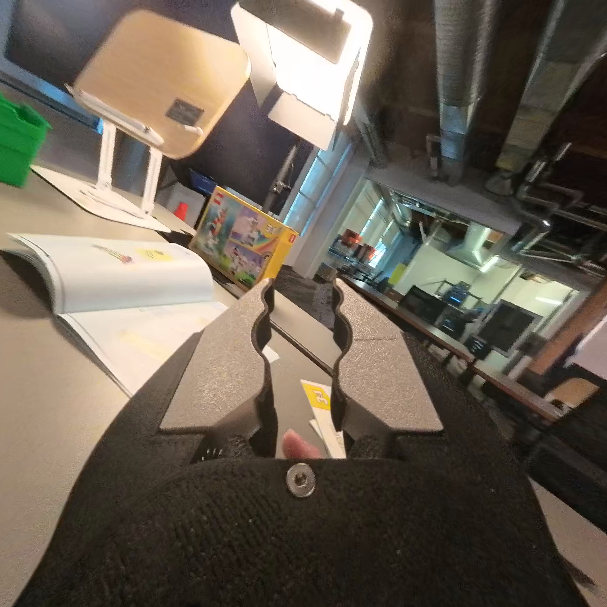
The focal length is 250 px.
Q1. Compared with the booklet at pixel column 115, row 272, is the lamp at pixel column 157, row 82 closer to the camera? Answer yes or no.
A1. No.

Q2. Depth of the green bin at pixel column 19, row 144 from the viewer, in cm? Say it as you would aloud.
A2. Thirty-five centimetres.

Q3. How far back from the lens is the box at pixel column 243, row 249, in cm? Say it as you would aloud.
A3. Forty-eight centimetres.

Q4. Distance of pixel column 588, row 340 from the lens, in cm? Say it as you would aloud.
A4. Four hundred sixty-one centimetres.

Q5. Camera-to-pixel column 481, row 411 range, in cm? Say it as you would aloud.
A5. Seven centimetres.

